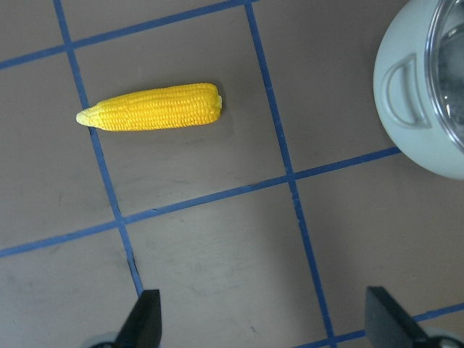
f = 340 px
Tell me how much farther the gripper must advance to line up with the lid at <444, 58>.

Around 25.8 centimetres forward.

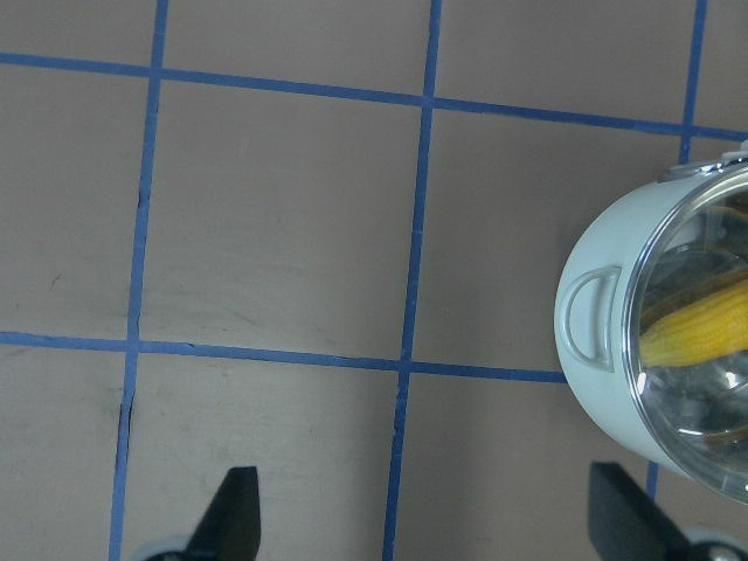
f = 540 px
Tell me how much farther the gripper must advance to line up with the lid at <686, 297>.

Around 29.0 centimetres forward.

